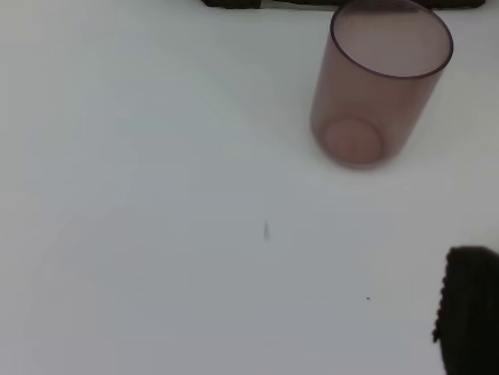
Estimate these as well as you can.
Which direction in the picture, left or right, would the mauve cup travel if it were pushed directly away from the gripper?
right
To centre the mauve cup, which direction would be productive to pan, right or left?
right
